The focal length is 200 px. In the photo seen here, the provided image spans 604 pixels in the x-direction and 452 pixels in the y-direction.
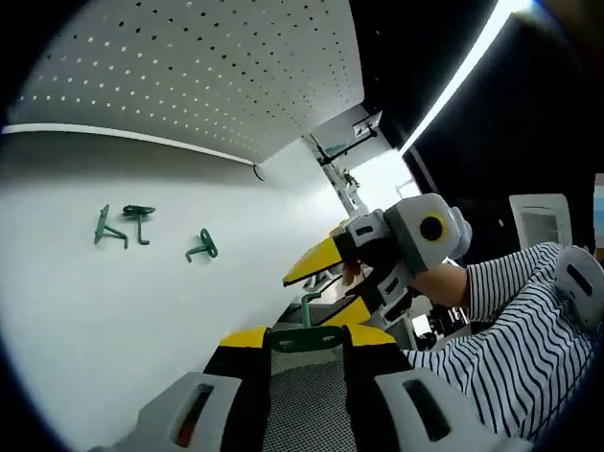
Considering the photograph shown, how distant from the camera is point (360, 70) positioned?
0.33 meters

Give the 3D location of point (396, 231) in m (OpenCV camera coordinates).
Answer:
(0.098, 0.005, 0.196)

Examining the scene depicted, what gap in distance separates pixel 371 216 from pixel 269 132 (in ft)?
1.18

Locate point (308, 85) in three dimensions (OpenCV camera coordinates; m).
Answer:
(0.012, -0.275, 0.329)

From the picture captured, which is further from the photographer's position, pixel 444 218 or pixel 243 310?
pixel 243 310

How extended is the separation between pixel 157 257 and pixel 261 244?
23.4cm

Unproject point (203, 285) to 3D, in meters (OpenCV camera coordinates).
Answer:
(-0.130, 0.078, 0.238)

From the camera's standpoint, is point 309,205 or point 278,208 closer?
point 278,208

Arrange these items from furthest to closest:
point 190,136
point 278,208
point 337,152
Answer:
point 337,152 → point 278,208 → point 190,136

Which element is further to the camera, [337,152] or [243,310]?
[337,152]

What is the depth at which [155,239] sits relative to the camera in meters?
0.20

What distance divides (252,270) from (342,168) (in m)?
3.79

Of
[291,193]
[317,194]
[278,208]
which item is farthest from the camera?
[317,194]

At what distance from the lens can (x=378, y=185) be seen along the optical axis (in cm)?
482.8

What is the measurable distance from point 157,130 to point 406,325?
185.5 cm

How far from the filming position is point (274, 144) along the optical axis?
511 millimetres

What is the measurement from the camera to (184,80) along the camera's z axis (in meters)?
0.19

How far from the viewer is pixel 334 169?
3.35 meters

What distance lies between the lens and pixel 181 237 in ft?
0.79

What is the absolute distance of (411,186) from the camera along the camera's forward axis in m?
4.62

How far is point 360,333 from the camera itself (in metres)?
0.09

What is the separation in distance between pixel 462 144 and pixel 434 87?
1043 millimetres

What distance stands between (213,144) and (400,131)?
4.92 m
